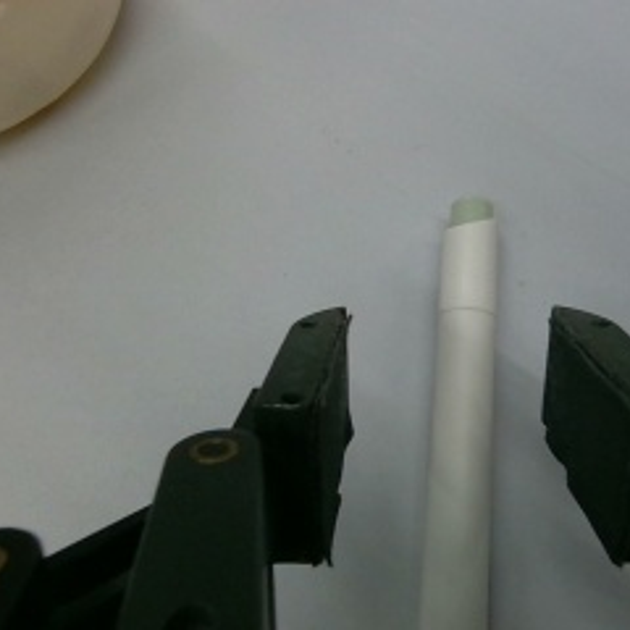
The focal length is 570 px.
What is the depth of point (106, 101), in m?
0.16
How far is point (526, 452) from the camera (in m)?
0.12
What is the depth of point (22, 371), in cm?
13.5
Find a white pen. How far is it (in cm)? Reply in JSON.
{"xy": [463, 434], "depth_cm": 12.2}
